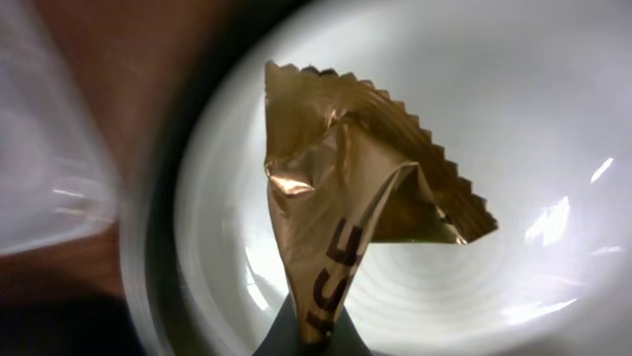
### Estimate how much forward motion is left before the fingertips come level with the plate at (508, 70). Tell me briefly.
2.5 cm along the approach axis.

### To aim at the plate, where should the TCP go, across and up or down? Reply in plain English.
Needs 5.6 cm to the right and 6.0 cm up to point at the plate.

